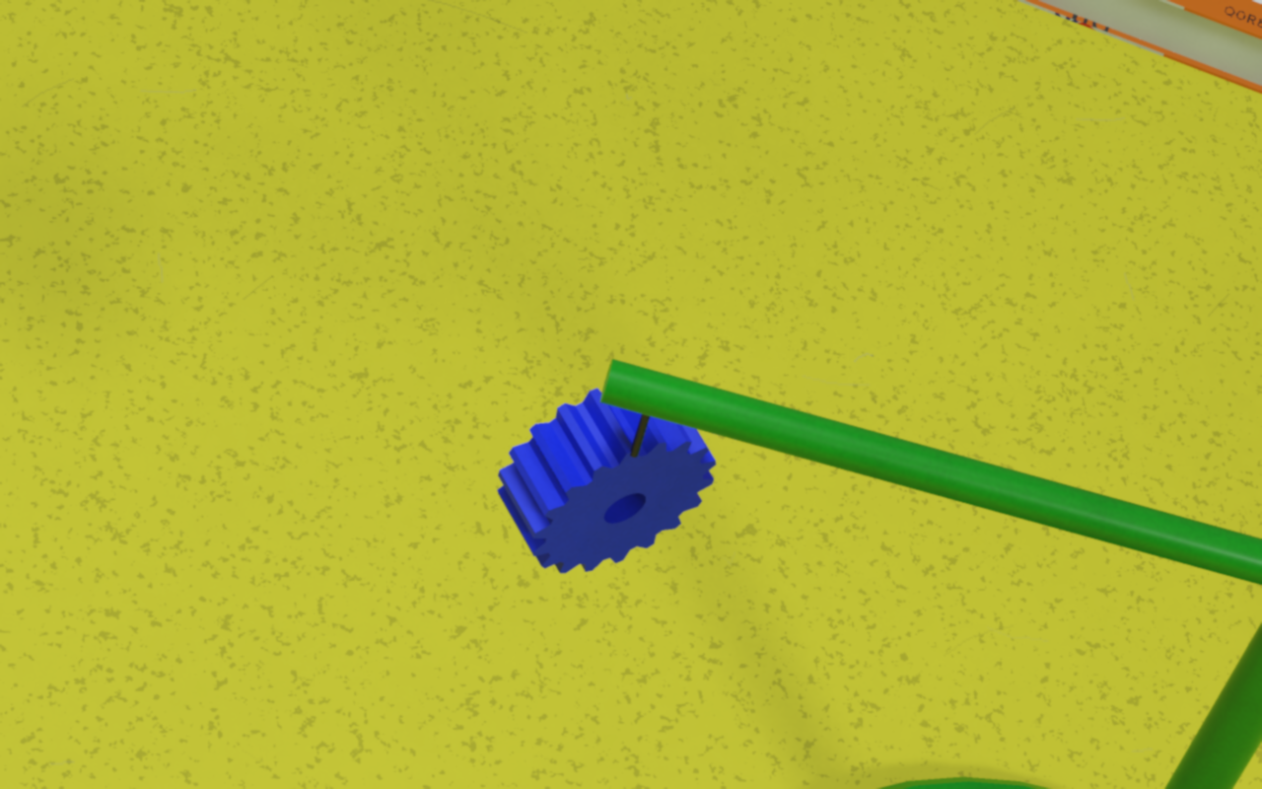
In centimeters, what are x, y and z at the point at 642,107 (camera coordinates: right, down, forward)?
(0.3, -7.4, 90.4)

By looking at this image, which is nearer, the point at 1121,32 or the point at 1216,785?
the point at 1216,785

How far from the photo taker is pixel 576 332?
854 millimetres

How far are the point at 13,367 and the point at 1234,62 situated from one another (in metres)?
0.34

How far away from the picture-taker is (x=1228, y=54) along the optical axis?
0.94m

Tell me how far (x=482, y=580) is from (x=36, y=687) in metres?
0.11

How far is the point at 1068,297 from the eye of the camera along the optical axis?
89.1cm

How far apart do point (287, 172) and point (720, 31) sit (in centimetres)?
12.9

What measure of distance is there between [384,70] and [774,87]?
103 millimetres

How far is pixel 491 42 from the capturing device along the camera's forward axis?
0.91 meters

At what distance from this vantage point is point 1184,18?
0.94m

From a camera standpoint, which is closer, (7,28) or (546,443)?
(546,443)

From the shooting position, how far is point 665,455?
60.2cm

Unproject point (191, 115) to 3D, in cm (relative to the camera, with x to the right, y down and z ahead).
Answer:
(-11.0, -6.9, 87.4)

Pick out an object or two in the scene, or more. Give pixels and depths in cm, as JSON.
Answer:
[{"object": "gear", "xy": [599, 483], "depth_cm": 59.9}]

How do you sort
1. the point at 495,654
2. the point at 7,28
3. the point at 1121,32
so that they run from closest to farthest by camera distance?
1. the point at 495,654
2. the point at 7,28
3. the point at 1121,32

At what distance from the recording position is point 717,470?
83.6cm

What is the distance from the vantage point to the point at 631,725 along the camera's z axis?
0.79m
